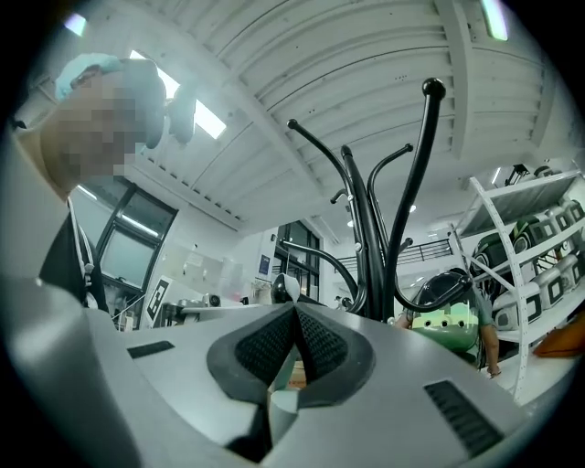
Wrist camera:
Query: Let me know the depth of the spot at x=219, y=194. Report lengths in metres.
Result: approx. 2.203 metres
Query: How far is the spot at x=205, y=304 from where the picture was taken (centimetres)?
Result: approx. 15.9 centimetres
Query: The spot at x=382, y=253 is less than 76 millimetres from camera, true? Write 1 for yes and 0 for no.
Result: 0
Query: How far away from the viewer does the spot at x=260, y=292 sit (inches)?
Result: approx. 110.4 inches
